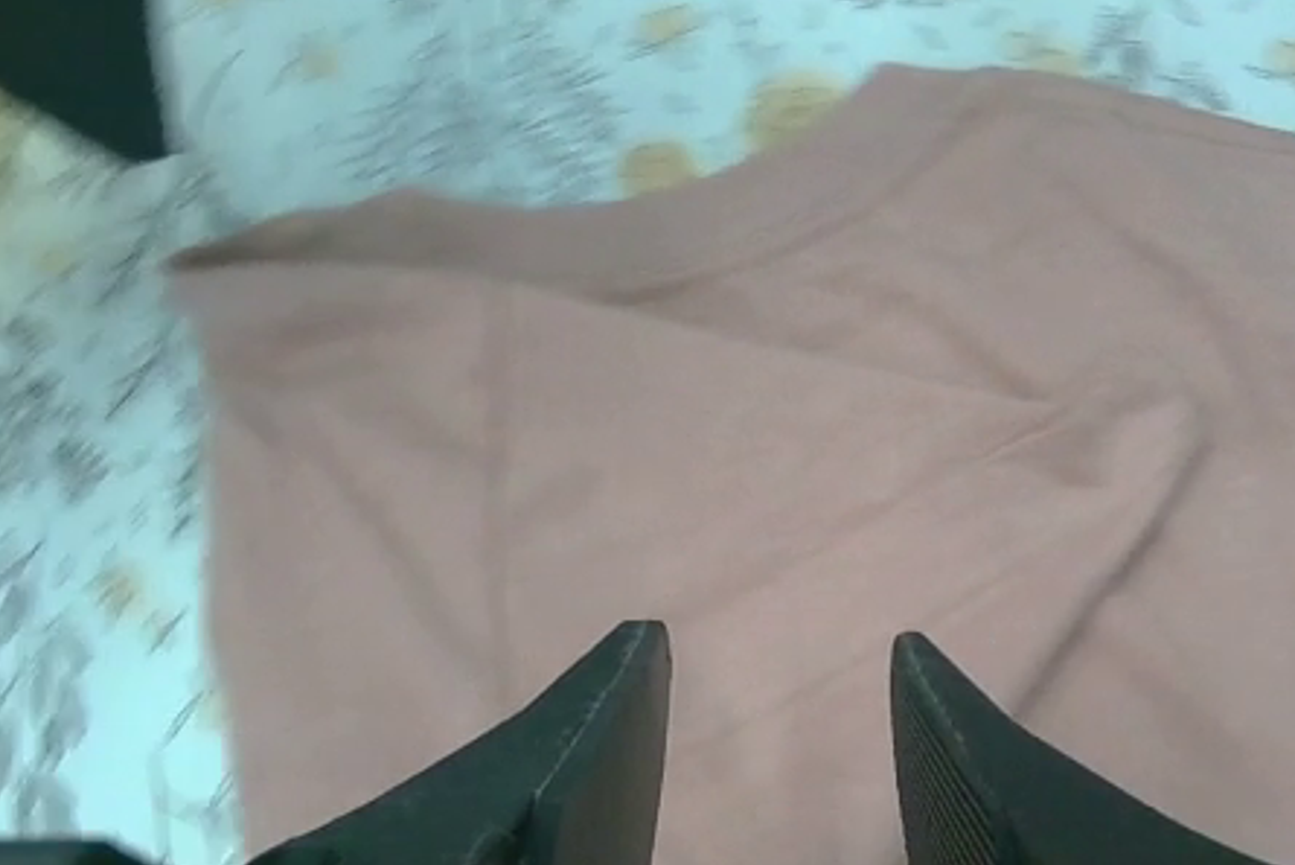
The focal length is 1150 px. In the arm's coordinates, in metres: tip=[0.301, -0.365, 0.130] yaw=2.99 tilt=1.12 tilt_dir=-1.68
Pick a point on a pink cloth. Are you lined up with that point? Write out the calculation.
Pink cloth: at (1290, 461)
Where the gripper would land, going straight down: (822, 715)
Gap right in the image: about 0.110 m
Gap up in the image: about 0.059 m
Image right, in the arm's axes = (cos(yaw), sin(yaw)) = (cos(2.99), sin(2.99)) = (-0.989, 0.151)
Image up, in the arm's axes = (-sin(yaw), cos(yaw)) = (-0.151, -0.989)
Move = gap right * image right + gap up * image up = 0.110 * (-0.989, 0.151) + 0.059 * (-0.151, -0.989) = (-0.118, -0.042) m
Goal = tip + move = (0.301, -0.365) + (-0.118, -0.042) = (0.183, -0.407) m
Distance to move = sqrt((-0.118)^2 + (-0.042)^2) = 0.125 m
Lined up (within 0.02 m)? 0.125 >= 0.02, so no
